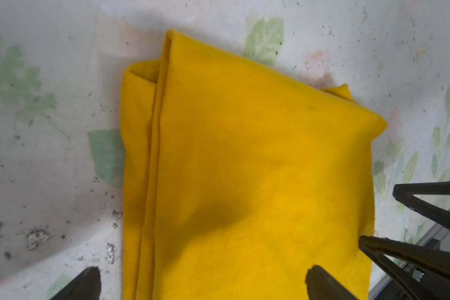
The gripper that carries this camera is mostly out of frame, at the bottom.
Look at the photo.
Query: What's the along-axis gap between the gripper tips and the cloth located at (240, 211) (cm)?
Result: 3.7 cm
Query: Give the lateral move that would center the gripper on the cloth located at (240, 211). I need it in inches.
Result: Right by 0.9 in
